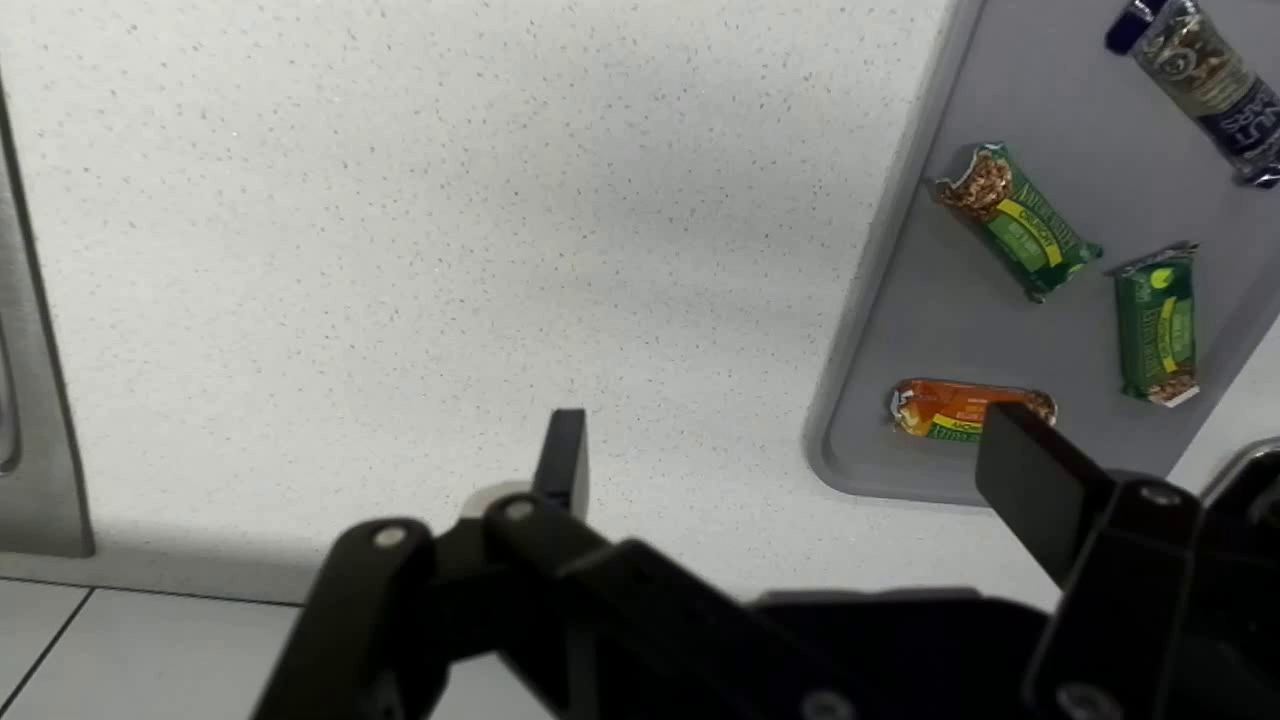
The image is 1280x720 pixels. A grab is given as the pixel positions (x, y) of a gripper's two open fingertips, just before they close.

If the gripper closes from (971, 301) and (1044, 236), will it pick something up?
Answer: No

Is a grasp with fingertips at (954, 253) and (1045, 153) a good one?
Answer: Yes

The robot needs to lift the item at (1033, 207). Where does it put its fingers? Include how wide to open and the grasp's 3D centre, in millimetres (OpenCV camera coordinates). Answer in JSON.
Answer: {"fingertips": [[974, 251], [1051, 181]], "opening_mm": 61, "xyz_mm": [239, -88, 478]}

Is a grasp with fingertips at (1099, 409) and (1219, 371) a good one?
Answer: No

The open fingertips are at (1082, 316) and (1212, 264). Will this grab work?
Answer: Yes

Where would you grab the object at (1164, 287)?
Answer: [[1104, 344], [1196, 314]]

